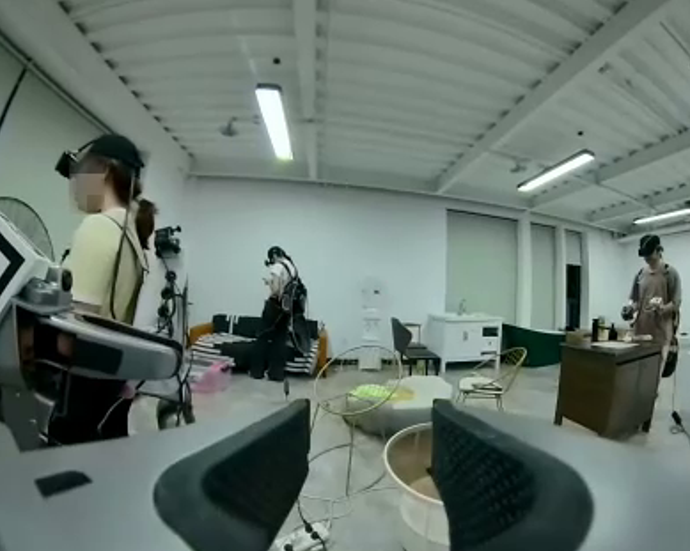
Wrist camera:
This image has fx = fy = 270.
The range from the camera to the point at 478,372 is 10.7 ft.
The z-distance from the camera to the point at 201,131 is 9.4 ft.
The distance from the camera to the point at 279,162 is 11.9 ft.
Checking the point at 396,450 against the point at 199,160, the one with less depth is the point at 396,450.
